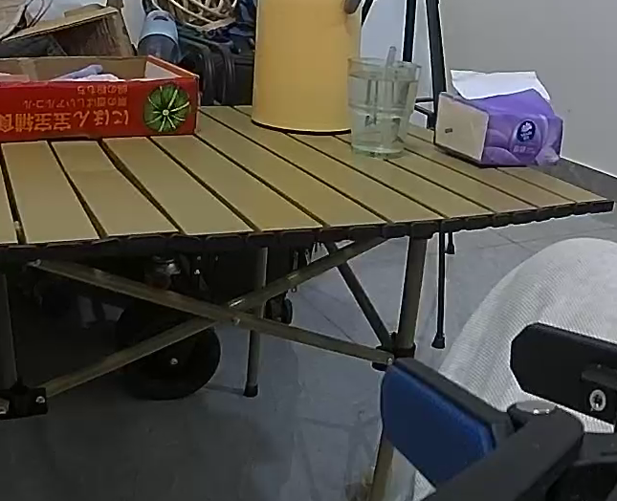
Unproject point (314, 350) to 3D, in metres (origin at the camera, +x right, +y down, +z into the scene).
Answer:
(0.014, 0.190, 1.358)

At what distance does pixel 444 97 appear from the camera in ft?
2.743

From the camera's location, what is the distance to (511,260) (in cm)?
196.0

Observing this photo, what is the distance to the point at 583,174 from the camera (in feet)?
8.756

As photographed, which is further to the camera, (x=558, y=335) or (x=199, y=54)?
(x=199, y=54)

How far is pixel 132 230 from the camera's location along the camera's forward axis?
51.6 centimetres

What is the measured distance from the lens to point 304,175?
71.2 centimetres

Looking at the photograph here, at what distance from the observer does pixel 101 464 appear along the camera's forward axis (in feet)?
3.231

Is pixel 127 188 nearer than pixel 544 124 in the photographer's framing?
Yes

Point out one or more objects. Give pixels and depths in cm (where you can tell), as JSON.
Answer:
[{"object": "tall yellow jug", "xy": [307, 17], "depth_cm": 84.6}, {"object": "red box", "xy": [58, 113], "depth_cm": 75.2}, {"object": "table", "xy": [68, 208], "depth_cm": 55.4}, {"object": "purple tissue pack", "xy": [498, 127], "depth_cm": 78.6}, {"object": "glass cup", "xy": [384, 108]}]

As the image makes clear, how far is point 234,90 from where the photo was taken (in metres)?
1.059

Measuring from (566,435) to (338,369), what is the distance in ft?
4.045

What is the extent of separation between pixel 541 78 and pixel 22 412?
2.640 m

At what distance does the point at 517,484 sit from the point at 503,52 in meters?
3.082

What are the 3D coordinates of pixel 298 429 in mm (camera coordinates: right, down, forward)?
(-9, 289, 1135)

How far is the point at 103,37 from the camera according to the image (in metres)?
1.105

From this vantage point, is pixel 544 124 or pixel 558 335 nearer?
pixel 558 335
